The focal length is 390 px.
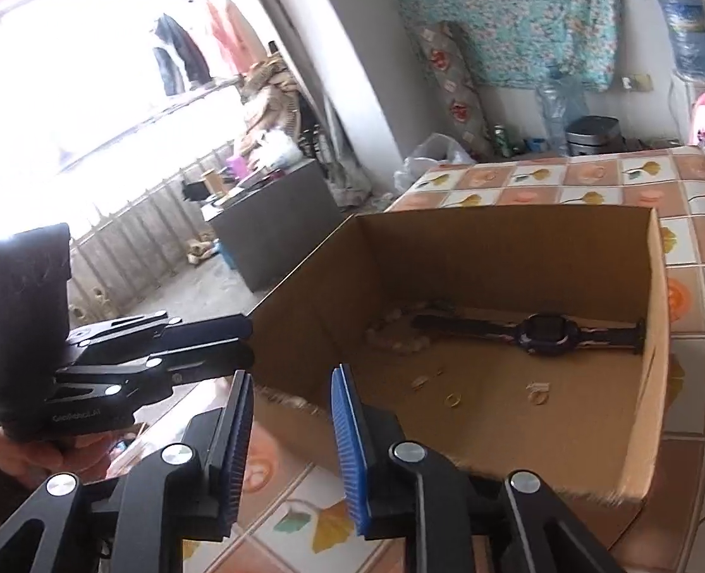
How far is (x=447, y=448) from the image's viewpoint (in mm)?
274

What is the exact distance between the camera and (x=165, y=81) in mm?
2078

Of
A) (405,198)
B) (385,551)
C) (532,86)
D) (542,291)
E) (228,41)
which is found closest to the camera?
(385,551)

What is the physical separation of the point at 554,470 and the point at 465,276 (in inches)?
8.10

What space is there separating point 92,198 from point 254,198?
1362 mm

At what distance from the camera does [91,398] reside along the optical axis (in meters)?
0.135

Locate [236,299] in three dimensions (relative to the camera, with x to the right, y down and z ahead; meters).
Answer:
(-0.550, 0.062, 1.794)

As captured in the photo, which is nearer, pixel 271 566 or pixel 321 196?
pixel 271 566

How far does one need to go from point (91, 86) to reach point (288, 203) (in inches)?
68.35

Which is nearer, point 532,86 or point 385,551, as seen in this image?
point 385,551

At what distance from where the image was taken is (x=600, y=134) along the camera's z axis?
1322mm

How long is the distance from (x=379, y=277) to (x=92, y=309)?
242.9cm

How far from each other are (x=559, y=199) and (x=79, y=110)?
2.690m

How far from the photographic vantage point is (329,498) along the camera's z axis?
0.274 m

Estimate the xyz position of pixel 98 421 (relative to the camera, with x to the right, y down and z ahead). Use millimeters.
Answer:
(-108, 60, 136)

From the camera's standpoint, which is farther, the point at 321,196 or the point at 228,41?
the point at 228,41

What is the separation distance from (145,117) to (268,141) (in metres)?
1.099

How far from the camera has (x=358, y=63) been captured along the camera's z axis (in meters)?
1.652

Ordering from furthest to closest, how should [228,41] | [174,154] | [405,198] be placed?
[174,154], [228,41], [405,198]

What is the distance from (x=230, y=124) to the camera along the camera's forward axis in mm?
2679

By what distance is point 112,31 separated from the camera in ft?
6.292

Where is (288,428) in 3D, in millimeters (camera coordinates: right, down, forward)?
(-44, 103, 267)

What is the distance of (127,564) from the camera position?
4.2 cm
